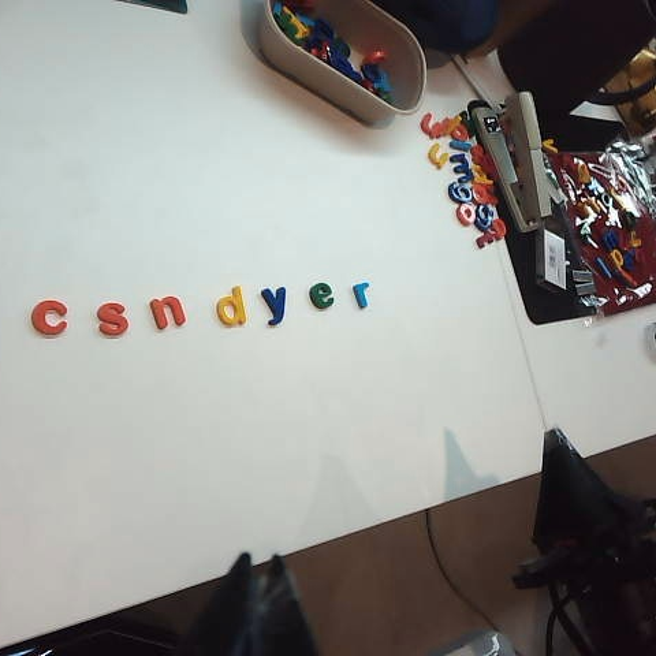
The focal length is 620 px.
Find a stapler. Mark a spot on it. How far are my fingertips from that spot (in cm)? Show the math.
Where the fingertips would meet: at (258, 578), depth ≈ 9.5 cm
Stapler: at (509, 135), depth ≈ 74.8 cm
Ahead = object depth - fingertip depth = 74.8 - 9.5 = 65.3 cm
Right of the fingertips ≈ 23.7 cm
Down from the fingertips ≈ -27.1 cm
Total distance = √(ahead² + right² + down²) = √(65.3² + 23.7² + (-27.1)²) = 74.6 cm
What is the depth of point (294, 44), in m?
0.564
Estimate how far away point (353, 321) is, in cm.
58.2
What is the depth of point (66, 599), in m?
0.397
